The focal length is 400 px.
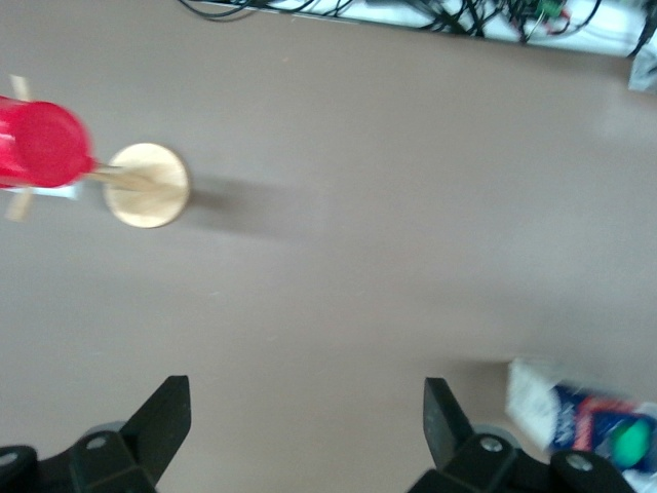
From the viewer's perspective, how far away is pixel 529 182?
54.5 cm

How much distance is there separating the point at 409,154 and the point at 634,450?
0.412 m

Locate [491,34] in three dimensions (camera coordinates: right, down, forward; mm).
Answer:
(220, -299, 545)

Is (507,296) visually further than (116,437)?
Yes

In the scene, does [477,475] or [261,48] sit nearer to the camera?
[477,475]

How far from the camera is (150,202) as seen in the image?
571 millimetres

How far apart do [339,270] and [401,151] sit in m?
0.188

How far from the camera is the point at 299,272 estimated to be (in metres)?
0.568

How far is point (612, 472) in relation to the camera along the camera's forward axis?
8.6 cm

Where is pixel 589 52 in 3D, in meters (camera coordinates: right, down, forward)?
(0.353, -0.271, 0.539)

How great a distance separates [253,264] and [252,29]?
33.8cm

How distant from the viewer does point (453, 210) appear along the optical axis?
0.552 meters

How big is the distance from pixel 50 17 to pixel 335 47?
426 mm

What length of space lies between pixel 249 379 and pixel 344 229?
256 mm

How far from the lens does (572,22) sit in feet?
1.755

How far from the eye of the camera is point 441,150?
1.811 feet

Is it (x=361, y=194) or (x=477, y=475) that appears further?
(x=361, y=194)

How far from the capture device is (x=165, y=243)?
580mm

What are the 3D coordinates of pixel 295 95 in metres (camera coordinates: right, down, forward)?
(-0.052, -0.222, 0.564)

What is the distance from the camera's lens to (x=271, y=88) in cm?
56.6

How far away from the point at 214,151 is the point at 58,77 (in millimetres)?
264
